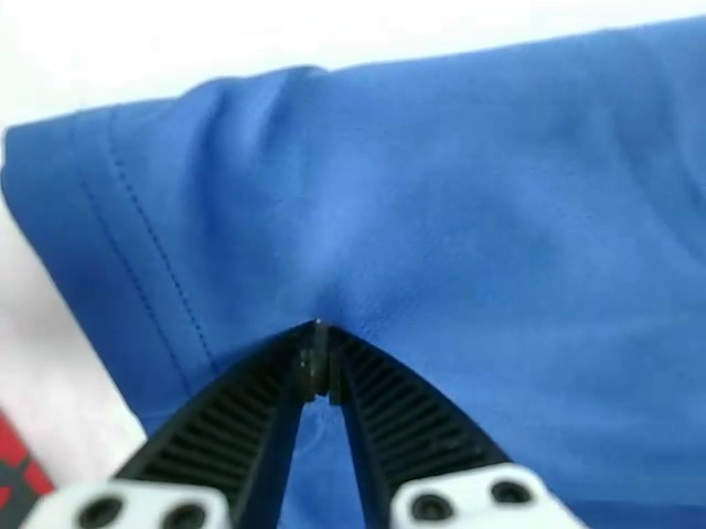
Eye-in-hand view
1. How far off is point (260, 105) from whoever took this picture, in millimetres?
97
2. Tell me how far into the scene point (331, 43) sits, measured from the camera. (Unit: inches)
4.1
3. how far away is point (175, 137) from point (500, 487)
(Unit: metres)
0.082
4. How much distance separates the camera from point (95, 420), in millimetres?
131
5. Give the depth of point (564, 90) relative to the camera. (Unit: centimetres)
10.0
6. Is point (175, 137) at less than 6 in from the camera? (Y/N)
Y
